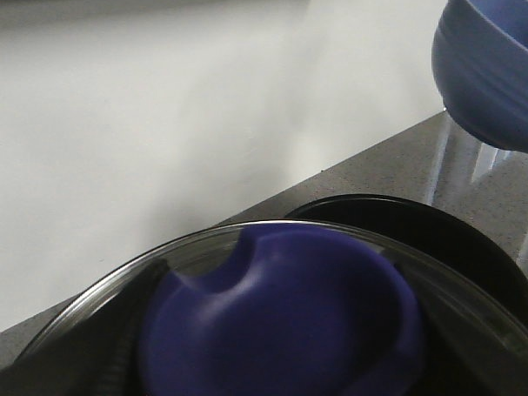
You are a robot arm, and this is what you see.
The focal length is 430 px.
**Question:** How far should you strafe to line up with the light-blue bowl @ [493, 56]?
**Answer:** That's 5.1 inches to the right.

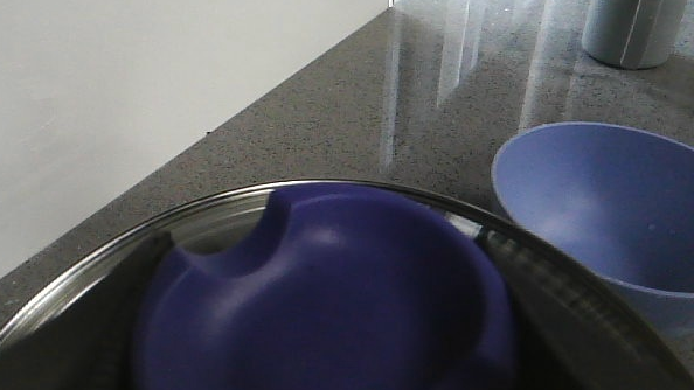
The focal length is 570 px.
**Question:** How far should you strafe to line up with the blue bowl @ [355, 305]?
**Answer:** That's 0.2 inches to the right.

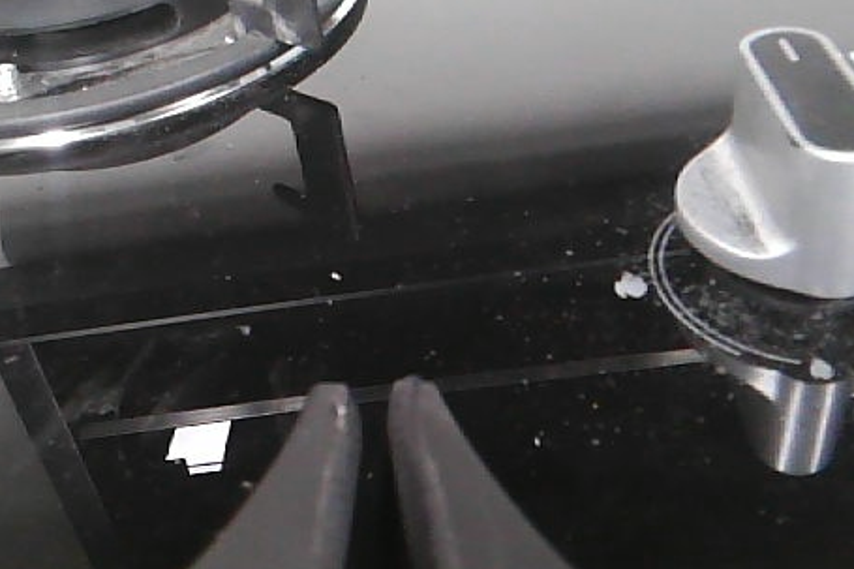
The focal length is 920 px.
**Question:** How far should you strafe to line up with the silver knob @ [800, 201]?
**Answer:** That's 2.8 inches to the right.

